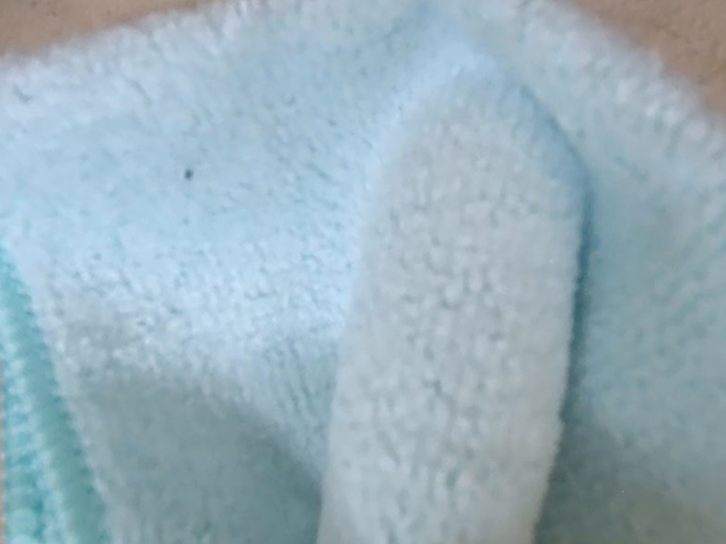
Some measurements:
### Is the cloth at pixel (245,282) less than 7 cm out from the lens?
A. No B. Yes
A. No

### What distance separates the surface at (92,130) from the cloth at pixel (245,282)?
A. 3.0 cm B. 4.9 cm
A. 3.0 cm

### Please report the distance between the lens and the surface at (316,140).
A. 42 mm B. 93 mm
B. 93 mm

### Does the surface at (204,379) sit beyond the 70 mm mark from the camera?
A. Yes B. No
A. Yes

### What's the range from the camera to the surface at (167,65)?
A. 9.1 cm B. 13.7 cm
A. 9.1 cm

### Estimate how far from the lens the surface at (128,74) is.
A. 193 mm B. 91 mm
B. 91 mm

